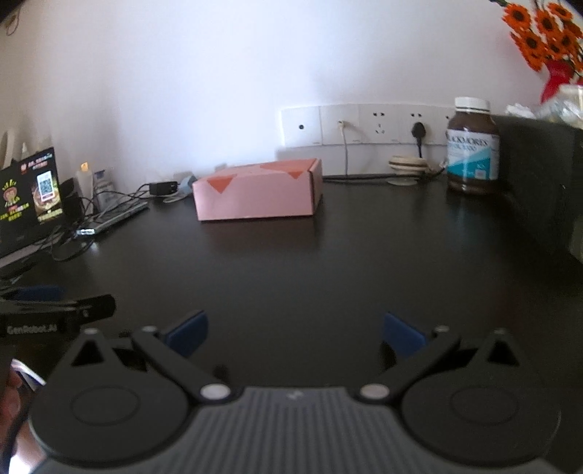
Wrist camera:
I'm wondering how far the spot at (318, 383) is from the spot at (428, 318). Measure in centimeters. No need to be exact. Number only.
8
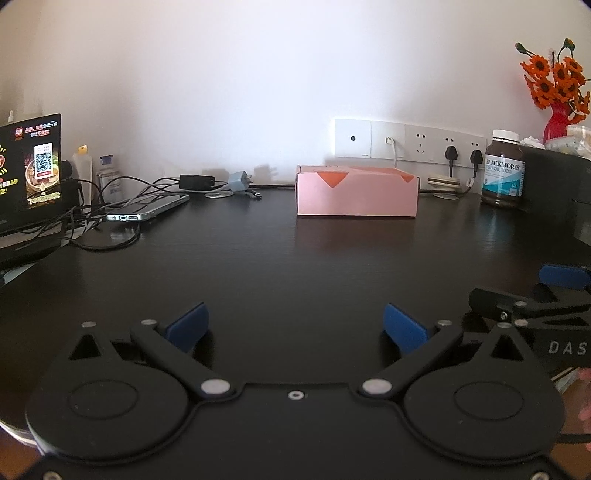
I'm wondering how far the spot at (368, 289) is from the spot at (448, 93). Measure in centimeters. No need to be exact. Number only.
63
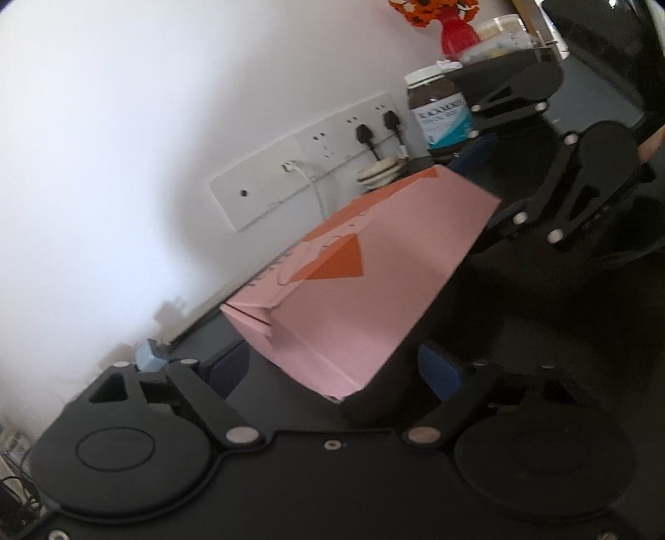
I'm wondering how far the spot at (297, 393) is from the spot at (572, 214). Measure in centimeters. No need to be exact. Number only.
20
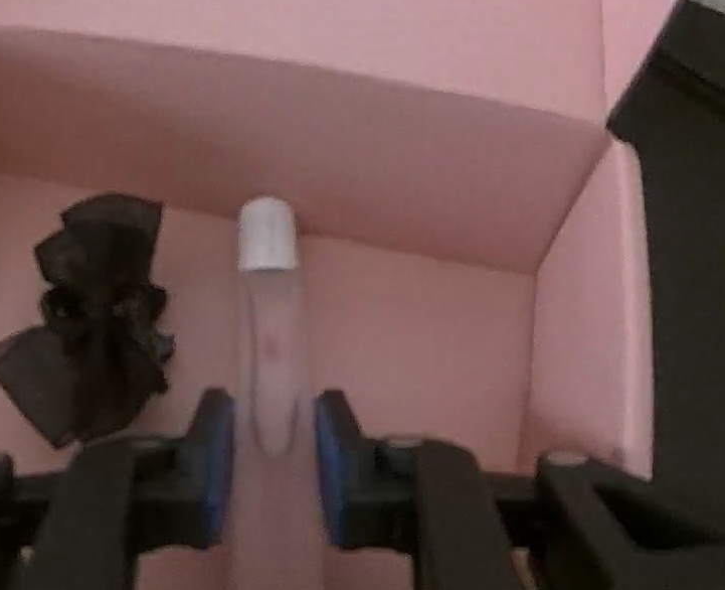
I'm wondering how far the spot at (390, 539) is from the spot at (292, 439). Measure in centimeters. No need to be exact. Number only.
4
